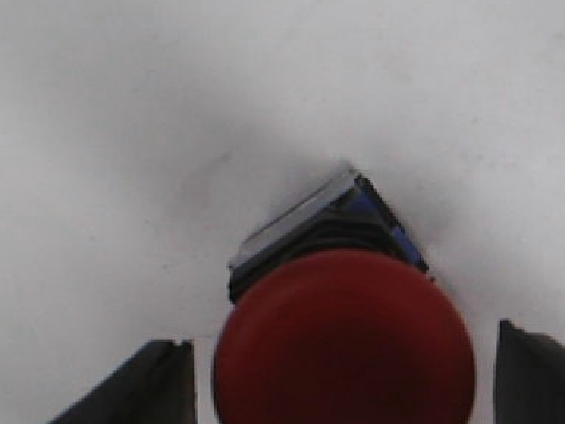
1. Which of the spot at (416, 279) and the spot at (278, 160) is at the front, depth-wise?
The spot at (416, 279)
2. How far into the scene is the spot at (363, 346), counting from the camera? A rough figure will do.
10 cm
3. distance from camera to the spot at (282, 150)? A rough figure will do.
17 cm
